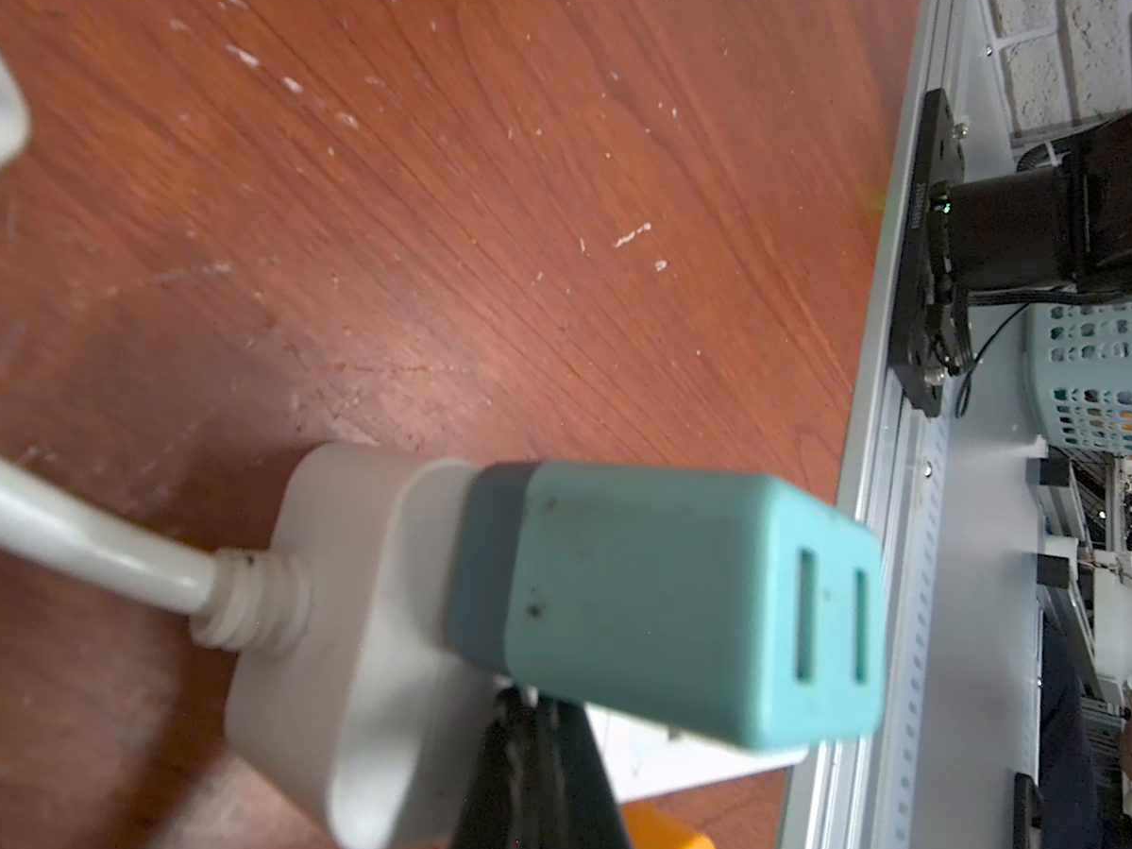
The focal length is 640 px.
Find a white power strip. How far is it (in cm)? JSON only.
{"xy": [353, 644], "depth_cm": 8.1}
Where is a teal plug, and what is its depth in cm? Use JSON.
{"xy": [658, 603], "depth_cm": 6.7}
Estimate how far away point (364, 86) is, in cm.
11.5
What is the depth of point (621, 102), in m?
0.17
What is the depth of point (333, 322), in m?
0.11
